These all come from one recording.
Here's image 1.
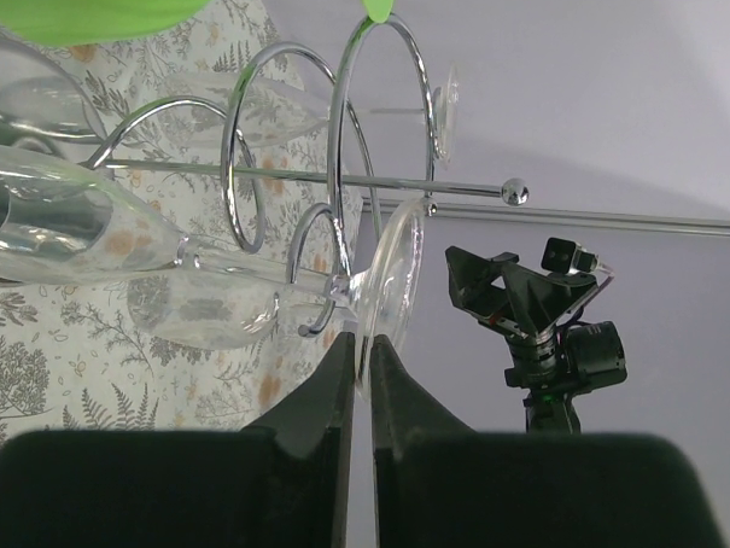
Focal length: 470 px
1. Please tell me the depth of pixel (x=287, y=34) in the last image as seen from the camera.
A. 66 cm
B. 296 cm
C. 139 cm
A. 66 cm
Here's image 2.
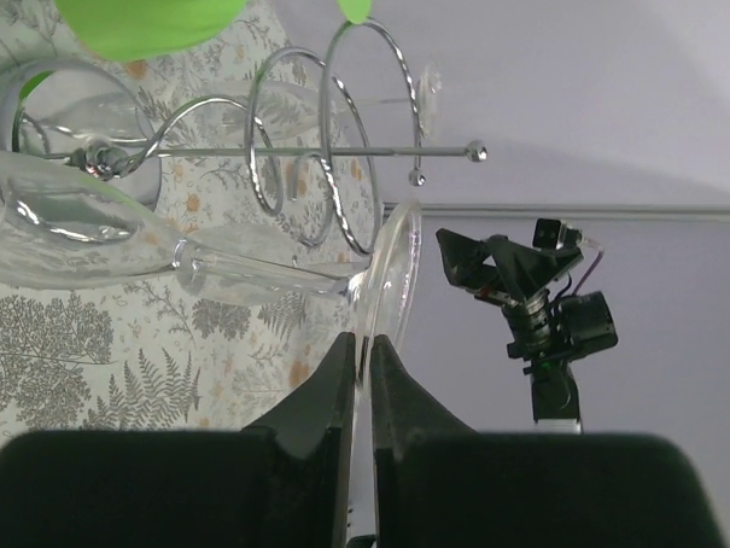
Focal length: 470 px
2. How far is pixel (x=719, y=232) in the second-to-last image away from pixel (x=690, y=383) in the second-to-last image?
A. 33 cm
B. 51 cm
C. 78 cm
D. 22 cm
A. 33 cm
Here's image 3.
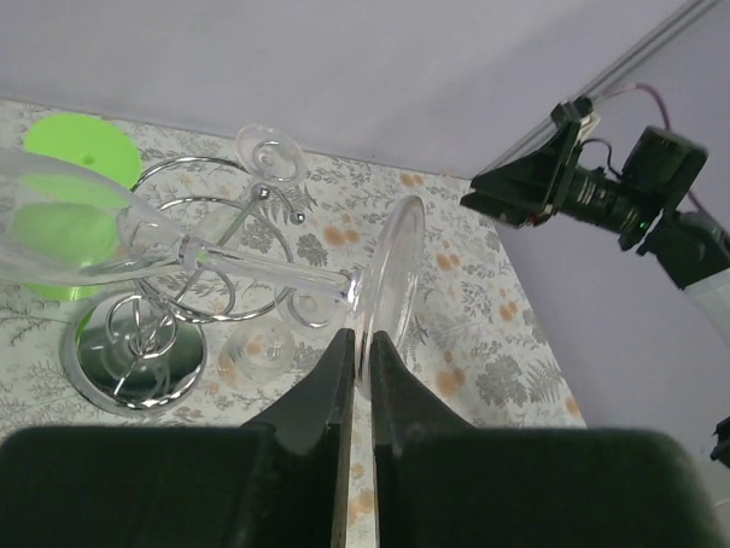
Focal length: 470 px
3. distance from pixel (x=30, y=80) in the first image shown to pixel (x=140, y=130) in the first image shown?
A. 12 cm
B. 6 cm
A. 12 cm
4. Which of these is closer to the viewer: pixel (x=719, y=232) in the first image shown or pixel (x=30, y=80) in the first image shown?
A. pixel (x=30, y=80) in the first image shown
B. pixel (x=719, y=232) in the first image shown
A. pixel (x=30, y=80) in the first image shown
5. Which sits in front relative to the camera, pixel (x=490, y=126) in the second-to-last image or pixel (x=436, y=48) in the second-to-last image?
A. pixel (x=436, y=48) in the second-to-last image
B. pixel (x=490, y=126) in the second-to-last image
A. pixel (x=436, y=48) in the second-to-last image
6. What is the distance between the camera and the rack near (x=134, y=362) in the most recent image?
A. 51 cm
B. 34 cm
A. 51 cm
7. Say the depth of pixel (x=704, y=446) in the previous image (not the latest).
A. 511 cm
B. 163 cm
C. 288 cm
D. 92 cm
D. 92 cm
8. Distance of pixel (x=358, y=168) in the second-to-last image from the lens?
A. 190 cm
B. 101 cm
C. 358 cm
B. 101 cm
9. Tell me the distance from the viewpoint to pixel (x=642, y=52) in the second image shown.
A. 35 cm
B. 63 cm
B. 63 cm
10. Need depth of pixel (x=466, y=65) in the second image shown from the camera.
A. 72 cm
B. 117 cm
A. 72 cm
